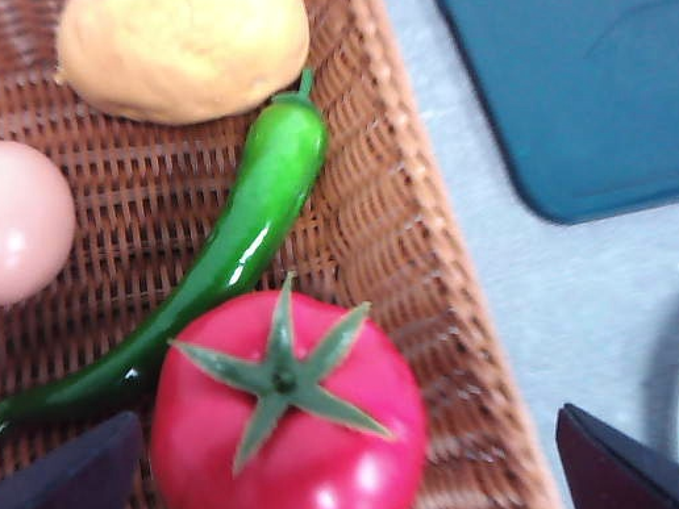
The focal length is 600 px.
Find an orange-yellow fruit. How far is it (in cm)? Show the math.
Location: (184, 37)
Endpoints: (55, 44), (308, 44)
Size in pixels = 308 - 55 = 253 px
Physical size ≈ 9.1 cm
Depth = focal length × physical size / size in pixels = 600 × 9.1 / 253 = 21.6 cm
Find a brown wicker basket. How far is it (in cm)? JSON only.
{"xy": [446, 282], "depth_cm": 19.6}
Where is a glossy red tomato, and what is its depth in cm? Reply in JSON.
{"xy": [290, 430], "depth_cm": 15.2}
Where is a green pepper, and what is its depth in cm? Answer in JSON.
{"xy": [229, 246], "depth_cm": 21.1}
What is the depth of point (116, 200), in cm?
23.8
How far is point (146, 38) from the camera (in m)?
0.202
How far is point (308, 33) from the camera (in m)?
0.239
